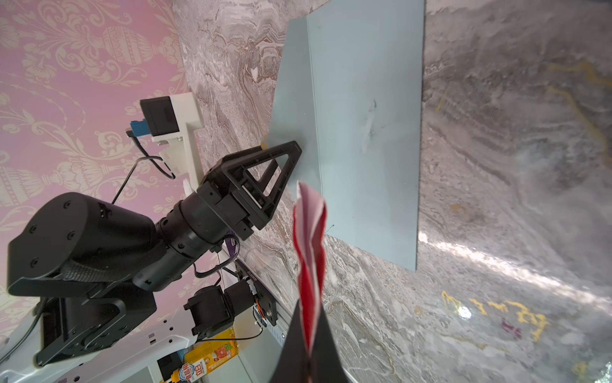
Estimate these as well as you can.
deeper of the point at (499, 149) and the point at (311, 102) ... the point at (311, 102)
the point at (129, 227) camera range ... 18 cm
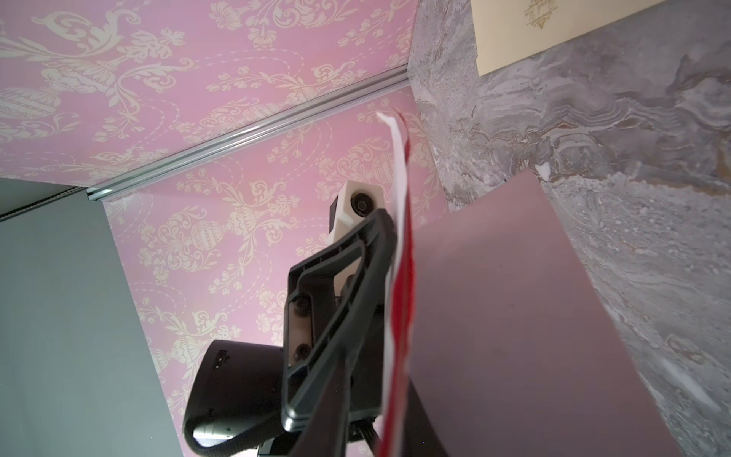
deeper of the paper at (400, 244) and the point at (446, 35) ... the point at (446, 35)
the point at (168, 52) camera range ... 41 cm
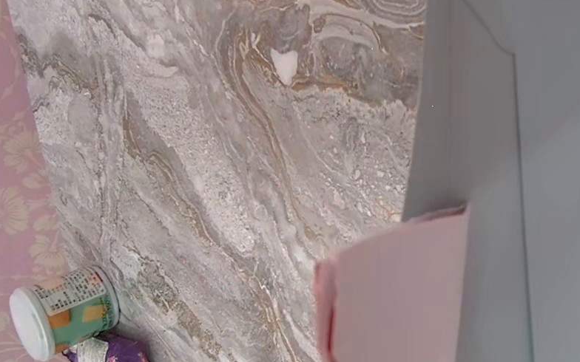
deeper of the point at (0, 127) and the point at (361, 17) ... the point at (0, 127)
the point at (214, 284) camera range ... 39 cm
